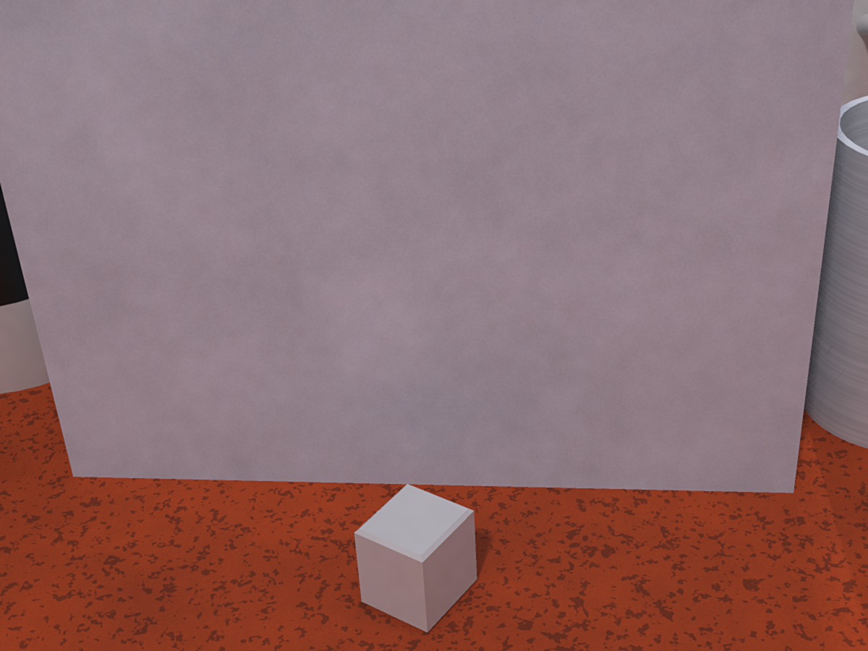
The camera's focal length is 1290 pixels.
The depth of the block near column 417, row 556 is 38.4 cm.
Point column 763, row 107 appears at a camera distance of 37.5 cm.
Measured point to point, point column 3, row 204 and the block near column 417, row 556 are 22.2 cm apart.
